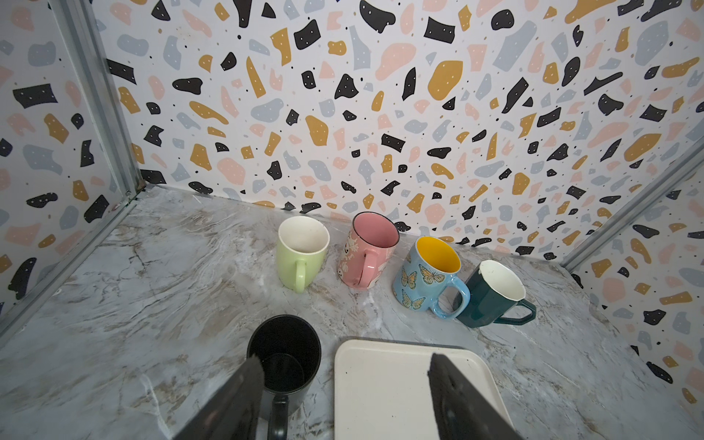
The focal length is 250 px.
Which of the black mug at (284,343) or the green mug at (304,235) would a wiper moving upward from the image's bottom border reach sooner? the black mug
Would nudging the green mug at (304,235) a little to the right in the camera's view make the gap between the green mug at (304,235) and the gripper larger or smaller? smaller
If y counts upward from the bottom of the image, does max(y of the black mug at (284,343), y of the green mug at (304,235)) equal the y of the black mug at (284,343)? no
